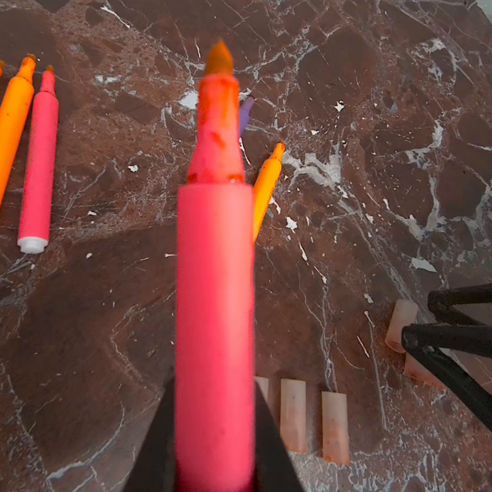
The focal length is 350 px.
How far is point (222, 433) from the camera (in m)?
0.06
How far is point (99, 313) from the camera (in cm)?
20.3
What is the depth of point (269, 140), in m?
0.30
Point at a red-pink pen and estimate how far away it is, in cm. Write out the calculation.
Position in the image: (215, 270)
Opposite edges: (176, 277), (253, 277)
Apparent size = 253 - 176 = 77 px
True size ≈ 1.5 cm
Distance from the camera = focal length · true size / apparent size = 350 · 1.5 / 77 = 6.8 cm
